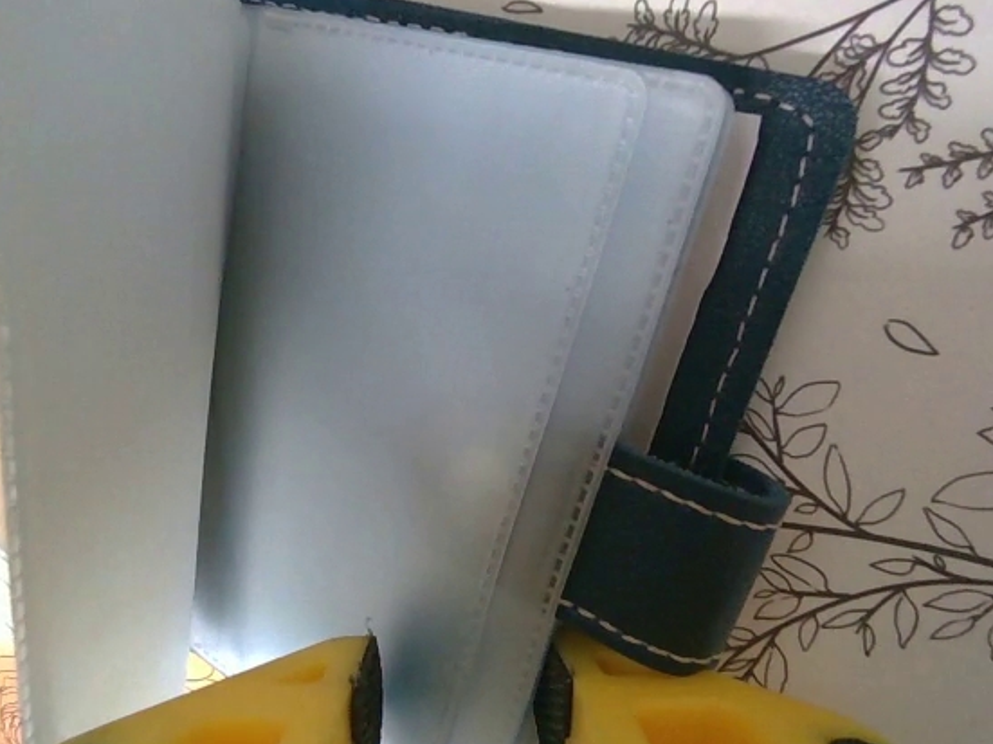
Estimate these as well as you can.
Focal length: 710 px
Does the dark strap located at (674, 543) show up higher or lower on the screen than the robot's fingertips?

higher

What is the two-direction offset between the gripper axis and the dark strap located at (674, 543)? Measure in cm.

2.1 cm to the right; 2.8 cm up

